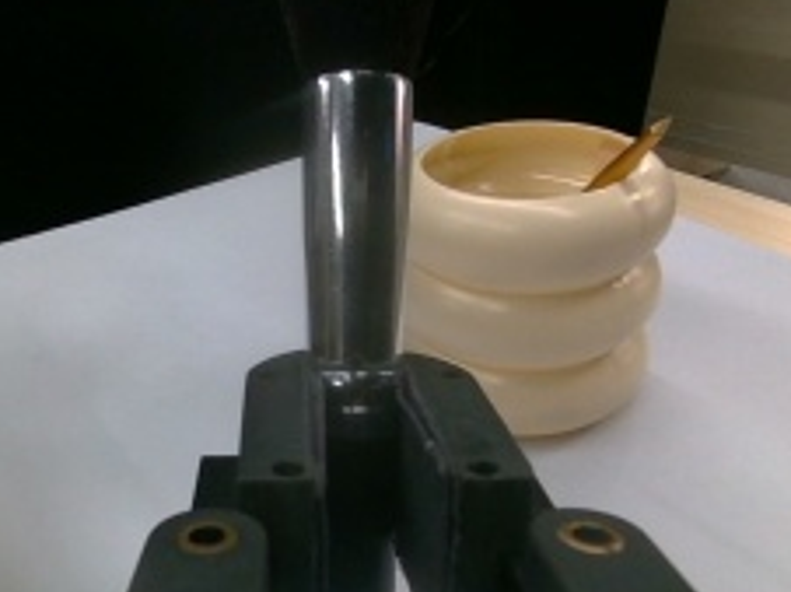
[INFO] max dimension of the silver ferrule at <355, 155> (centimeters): 3
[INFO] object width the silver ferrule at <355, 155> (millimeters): 11
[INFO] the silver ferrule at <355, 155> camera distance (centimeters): 8
